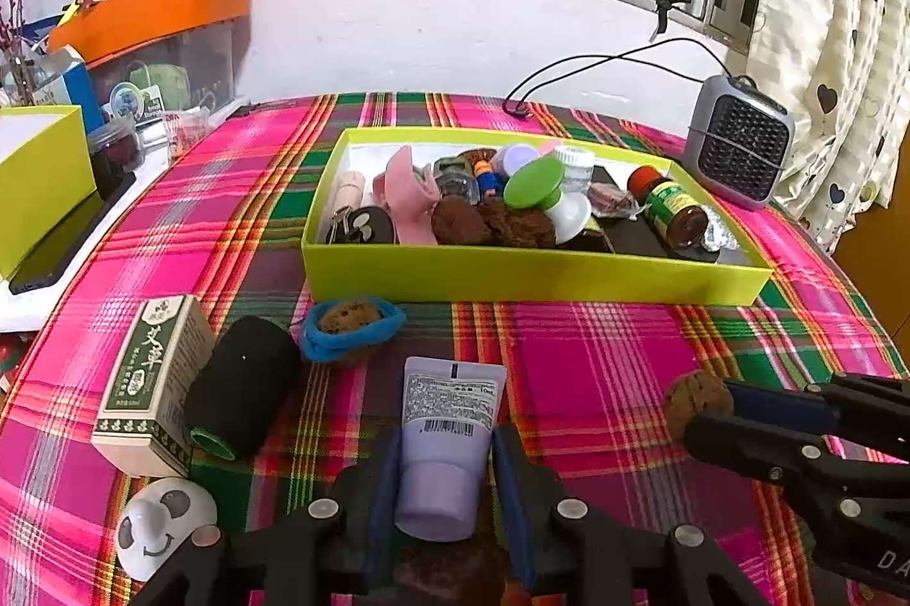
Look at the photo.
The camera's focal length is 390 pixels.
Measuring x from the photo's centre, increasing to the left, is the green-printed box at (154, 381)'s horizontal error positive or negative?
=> positive
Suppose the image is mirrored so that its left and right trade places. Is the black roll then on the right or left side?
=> right
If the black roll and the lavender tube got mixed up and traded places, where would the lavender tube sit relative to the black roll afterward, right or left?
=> left
